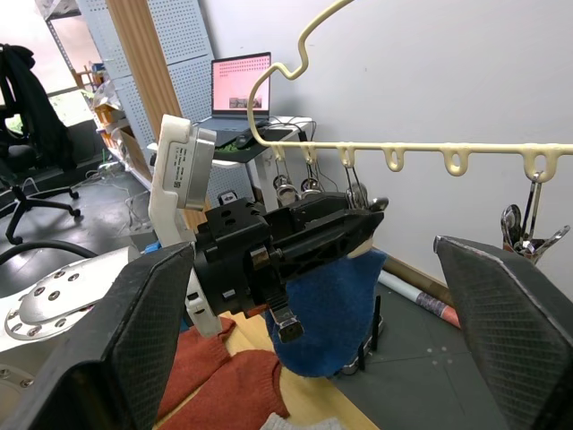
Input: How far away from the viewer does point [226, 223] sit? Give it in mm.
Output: I'd estimate 189mm.
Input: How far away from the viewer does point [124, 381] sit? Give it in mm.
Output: I'd estimate 62mm.
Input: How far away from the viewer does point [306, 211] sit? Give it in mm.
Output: I'd estimate 221mm.
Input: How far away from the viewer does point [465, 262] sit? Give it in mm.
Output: I'd estimate 91mm.
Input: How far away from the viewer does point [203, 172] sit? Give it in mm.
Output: I'd estimate 181mm.
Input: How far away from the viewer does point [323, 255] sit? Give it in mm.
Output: I'd estimate 191mm.
